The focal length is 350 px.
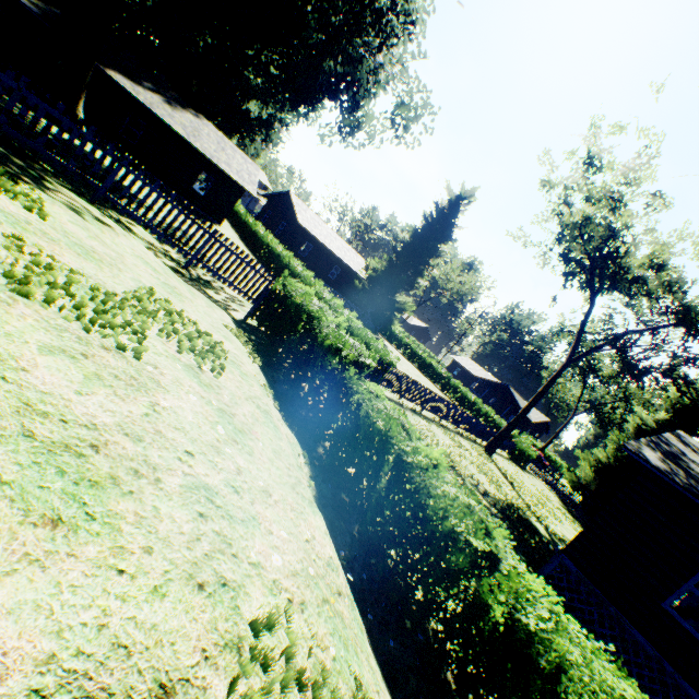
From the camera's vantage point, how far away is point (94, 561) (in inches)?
58.3

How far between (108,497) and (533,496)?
26.4 m

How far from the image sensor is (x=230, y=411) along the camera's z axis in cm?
402

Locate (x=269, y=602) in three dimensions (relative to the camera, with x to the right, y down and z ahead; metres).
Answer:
(-0.47, 1.49, 2.07)

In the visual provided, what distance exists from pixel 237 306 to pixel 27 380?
10.8 meters

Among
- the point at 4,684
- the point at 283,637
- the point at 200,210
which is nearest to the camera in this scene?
the point at 4,684

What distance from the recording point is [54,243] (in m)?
4.05

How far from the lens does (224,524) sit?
225 centimetres

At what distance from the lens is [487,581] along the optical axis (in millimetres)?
4570

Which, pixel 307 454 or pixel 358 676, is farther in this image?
pixel 307 454

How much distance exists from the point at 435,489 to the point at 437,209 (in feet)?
132

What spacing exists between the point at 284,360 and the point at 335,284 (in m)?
35.8

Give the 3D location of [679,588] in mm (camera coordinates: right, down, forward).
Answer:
(8065, 5825, 8531)

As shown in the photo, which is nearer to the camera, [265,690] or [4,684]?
[4,684]

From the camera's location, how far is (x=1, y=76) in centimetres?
657

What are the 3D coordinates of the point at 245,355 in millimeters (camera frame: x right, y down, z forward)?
(-2222, 128, 7445)

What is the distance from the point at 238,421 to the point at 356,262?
43069 mm

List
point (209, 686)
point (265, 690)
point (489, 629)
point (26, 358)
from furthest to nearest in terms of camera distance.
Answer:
point (489, 629), point (26, 358), point (265, 690), point (209, 686)

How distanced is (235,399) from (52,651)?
328 centimetres

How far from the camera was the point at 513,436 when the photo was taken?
3522 cm

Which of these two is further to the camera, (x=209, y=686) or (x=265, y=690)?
(x=265, y=690)

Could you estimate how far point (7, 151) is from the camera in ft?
21.3

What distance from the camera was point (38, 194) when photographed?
5.20 meters
